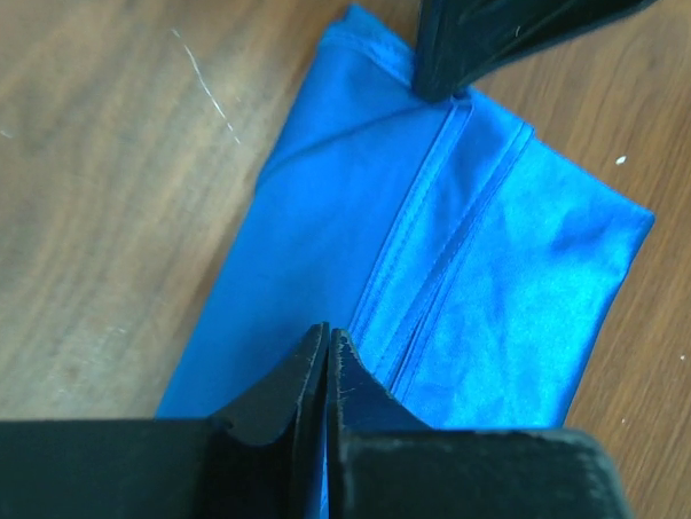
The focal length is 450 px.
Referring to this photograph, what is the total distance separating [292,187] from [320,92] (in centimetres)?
3.8

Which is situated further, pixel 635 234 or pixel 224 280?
pixel 635 234

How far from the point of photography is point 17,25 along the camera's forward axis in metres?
0.149

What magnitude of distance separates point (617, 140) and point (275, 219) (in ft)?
0.564

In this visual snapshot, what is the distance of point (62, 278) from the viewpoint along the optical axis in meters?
0.155

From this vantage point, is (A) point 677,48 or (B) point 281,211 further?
(A) point 677,48

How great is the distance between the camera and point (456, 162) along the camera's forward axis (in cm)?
18.5

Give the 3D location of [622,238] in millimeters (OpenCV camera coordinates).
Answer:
(135, -10, 213)

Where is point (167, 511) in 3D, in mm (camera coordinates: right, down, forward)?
(-12, 17, 30)

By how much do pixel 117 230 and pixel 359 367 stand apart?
106 millimetres

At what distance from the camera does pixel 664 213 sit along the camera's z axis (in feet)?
0.739

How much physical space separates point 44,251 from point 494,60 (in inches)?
6.64

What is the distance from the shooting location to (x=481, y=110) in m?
0.182

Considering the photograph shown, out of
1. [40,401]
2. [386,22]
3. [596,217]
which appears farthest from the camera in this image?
[596,217]

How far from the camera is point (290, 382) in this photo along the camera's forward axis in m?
0.096

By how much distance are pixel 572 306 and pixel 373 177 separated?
0.115 m

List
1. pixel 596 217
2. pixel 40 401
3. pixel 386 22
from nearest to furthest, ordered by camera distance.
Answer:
1. pixel 40 401
2. pixel 386 22
3. pixel 596 217

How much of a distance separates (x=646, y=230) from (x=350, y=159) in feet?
0.512

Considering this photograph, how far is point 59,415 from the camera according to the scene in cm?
15.7

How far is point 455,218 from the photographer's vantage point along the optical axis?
0.611ft

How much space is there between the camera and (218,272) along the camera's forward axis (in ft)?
0.554

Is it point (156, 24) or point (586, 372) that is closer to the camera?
point (156, 24)

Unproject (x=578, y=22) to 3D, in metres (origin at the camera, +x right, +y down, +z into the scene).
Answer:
(0.070, -0.072, 0.133)
